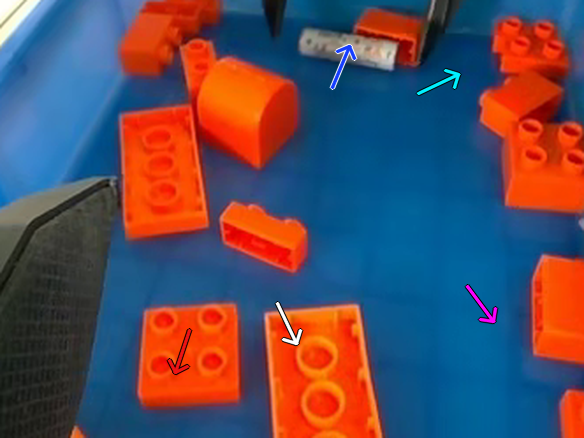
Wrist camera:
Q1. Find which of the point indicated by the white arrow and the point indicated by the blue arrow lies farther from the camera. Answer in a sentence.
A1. The point indicated by the blue arrow is further.

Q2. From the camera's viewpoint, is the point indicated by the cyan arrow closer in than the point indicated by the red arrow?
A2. no

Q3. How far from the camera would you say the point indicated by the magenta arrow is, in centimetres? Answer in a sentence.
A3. It's 22.9 cm away.

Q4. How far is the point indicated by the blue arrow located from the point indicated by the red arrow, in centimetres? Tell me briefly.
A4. Close to 16.7 cm.

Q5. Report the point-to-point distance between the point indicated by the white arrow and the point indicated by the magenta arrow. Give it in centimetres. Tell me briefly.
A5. Around 6.6 cm.

